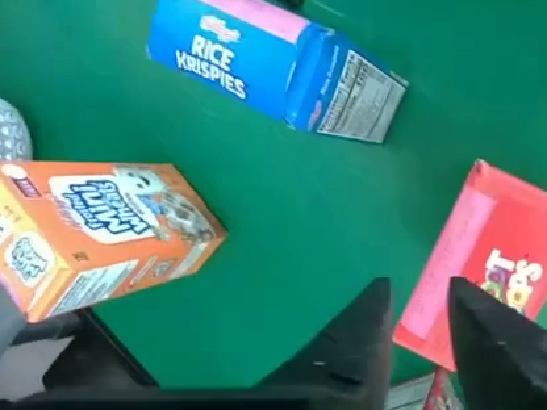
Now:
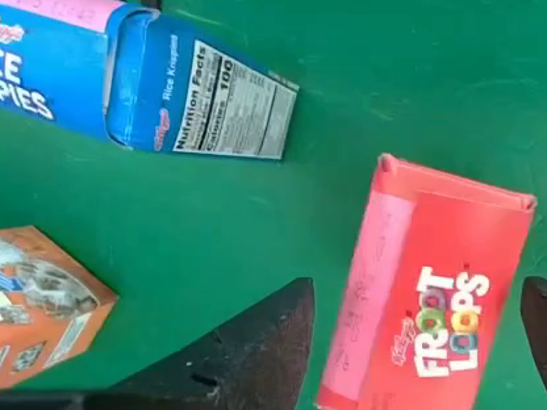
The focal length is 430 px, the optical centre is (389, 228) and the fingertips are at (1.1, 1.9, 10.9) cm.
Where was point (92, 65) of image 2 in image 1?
[281, 65]
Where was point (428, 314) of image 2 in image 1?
[490, 286]
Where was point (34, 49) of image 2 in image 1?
[245, 49]
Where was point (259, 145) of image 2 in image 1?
[370, 130]
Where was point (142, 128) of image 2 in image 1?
[303, 114]
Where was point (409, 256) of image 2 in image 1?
[484, 239]
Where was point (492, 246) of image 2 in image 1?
out of view
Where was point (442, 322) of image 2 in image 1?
[499, 294]
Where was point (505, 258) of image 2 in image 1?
out of view
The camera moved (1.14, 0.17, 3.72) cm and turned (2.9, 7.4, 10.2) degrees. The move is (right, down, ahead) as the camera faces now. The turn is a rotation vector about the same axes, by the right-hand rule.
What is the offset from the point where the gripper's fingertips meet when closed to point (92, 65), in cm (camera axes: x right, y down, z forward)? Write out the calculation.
Same point in image 1: (281, 65)
Lens distortion: small
Without the rotation = (281, 65) rotated by (-2.9, -7.4, -10.2) degrees = (196, 110)
Shift in x = 196 - 92 = 104 px
Pixels from centre = 196 - 389 = -193 px
Depth = (focal length · move right - pixels from centre · move ahead) / shift = (430 · 1.14 - (-193) · 3.72) / 104 = (490.2 - (-717.96)) / 104 = 1208.16 / 104 = 11.6 cm
Right of the camera = (x - centre x) · depth / focal length = (92 - 389) · 11.6 / 430 = -8.0 cm
Down from the camera = (y - centre y) · depth / focal length = (65 - 228) · 11.6 / 430 = -4.4 cm
From the fingertips = (right, down, depth) - fingertips = (-8.0, -4.4, 11.6) - (1.1, 1.9, 10.9) = (-9.1, -6.3, 0.7) cm
Between the fingers? no
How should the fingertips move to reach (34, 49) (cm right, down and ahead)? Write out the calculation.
Same point in image 1: (245, 49)
Lens distortion: small
Without the rotation = (245, 49) rotated by (-2.9, -7.4, -10.2) degrees = (154, 99)
Shift in x = 154 - 34 = 120 px
Pixels from centre = 154 - 389 = -235 px
Depth = (focal length · move right - pixels from centre · move ahead) / shift = (430 · 1.14 - (-235) · 3.72) / 120 = (490.2 - (-874.2)) / 120 = 1364.4 / 120 = 11.4 cm
Right of the camera = (x - centre x) · depth / focal length = (34 - 389) · 11.4 / 430 = -9.4 cm
Down from the camera = (y - centre y) · depth / focal length = (49 - 228) · 11.4 / 430 = -4.7 cm
From the fingertips = (right, down, depth) - fingertips = (-9.4, -4.7, 11.4) - (1.1, 1.9, 10.9) = (-10.5, -6.6, 0.5) cm
Between the fingers? no
